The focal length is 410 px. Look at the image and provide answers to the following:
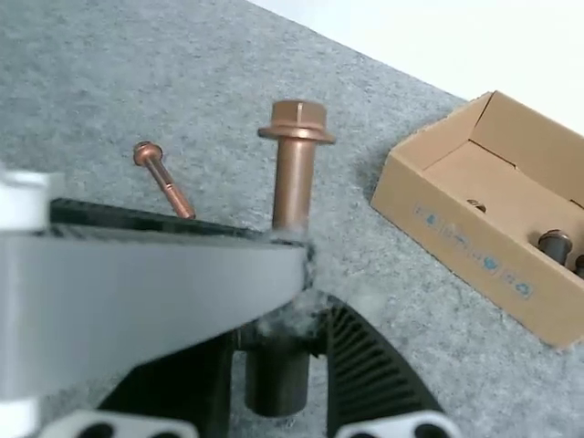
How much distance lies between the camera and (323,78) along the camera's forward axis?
43.6cm

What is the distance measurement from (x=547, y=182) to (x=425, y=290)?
0.578 ft

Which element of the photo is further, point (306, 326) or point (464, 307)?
point (464, 307)

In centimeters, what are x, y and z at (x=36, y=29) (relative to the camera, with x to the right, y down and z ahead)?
(-26.9, -19.1, 41.3)

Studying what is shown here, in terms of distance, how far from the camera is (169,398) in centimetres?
8.1

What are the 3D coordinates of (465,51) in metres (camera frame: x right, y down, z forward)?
(0.168, -0.174, 0.428)

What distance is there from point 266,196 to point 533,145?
0.23 metres

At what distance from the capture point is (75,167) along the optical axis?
28.8cm

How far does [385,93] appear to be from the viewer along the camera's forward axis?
17.05 inches

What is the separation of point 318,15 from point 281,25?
47mm

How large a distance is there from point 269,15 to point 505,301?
1.458 feet

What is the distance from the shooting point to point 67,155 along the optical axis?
295 mm

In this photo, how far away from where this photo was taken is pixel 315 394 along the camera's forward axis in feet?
0.67

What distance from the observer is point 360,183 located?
325 millimetres

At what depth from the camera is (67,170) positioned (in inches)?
11.25

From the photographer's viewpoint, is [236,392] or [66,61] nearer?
[236,392]

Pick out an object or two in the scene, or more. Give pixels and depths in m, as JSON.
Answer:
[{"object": "sleeve", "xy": [275, 378], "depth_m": 0.115}]

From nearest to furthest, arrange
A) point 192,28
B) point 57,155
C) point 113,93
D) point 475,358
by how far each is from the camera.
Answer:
point 475,358, point 57,155, point 113,93, point 192,28
